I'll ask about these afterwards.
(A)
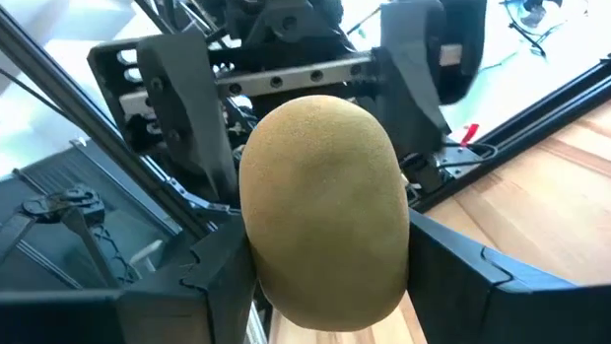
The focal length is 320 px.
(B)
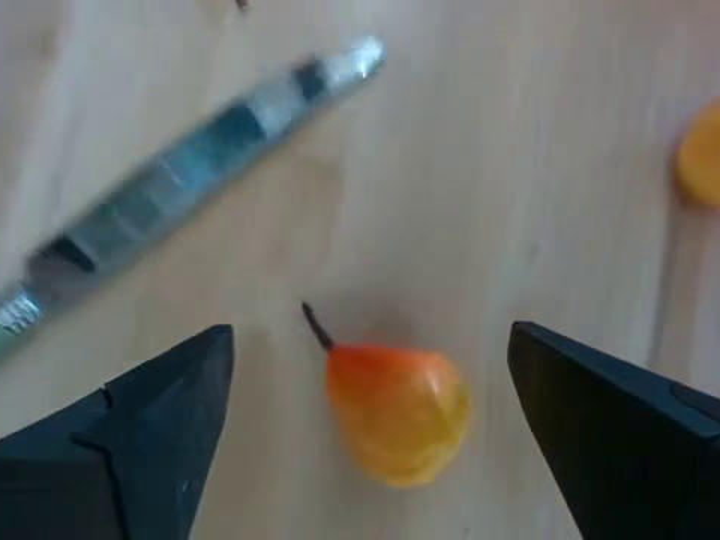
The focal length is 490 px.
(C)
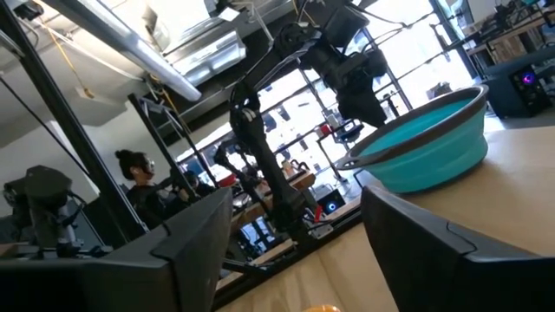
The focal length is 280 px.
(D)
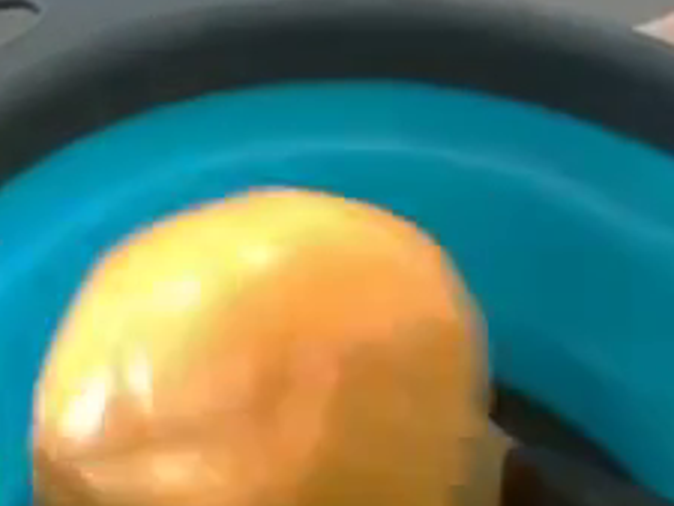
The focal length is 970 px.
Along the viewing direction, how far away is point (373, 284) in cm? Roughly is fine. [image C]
49
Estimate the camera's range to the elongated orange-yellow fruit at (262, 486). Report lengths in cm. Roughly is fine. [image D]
10
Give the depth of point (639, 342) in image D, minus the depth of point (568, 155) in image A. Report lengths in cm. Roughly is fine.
-23
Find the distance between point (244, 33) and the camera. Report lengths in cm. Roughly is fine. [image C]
426
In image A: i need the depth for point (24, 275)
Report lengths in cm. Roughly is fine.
189
